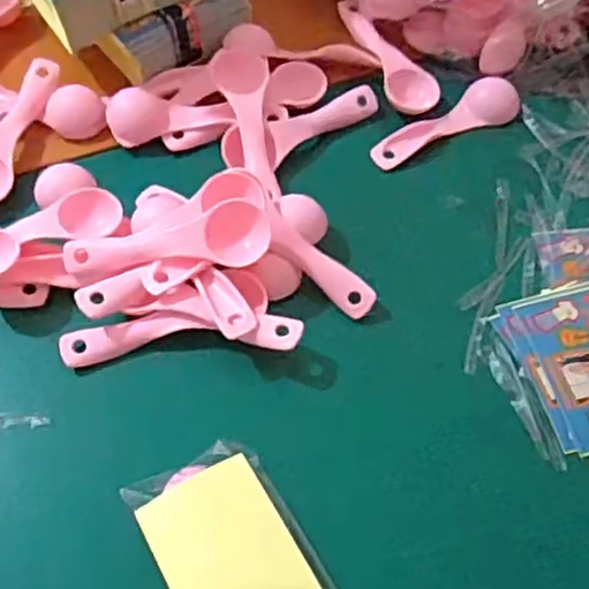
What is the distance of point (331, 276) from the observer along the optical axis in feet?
1.387

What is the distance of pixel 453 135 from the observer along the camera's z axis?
0.494m

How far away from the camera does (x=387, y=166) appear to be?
18.91 inches

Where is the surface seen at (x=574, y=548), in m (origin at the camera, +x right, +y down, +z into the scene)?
(0.137, 0.124, 0.358)

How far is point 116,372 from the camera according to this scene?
15.85 inches

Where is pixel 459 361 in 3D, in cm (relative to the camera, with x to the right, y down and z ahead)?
(9.2, 3.7, 41.3)

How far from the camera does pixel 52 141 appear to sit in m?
0.470

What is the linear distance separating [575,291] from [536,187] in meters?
0.081

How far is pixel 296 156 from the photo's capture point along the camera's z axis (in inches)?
18.90

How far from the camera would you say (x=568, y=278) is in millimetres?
441

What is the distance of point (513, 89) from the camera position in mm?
513

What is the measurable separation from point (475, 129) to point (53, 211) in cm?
27.7

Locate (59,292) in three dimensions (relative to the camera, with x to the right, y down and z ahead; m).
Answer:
(-0.133, -0.001, 0.416)

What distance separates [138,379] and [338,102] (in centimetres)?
22.9

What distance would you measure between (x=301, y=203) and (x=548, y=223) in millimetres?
157

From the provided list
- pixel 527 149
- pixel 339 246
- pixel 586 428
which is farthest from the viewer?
pixel 527 149

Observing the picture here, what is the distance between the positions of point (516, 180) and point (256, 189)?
175 mm

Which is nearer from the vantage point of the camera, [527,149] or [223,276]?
[223,276]

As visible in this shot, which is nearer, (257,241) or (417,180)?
(257,241)

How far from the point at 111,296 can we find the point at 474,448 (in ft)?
0.687

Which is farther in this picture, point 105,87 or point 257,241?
point 105,87

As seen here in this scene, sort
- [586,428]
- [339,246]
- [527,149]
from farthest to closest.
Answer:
[527,149] → [339,246] → [586,428]

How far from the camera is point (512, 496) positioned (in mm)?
375
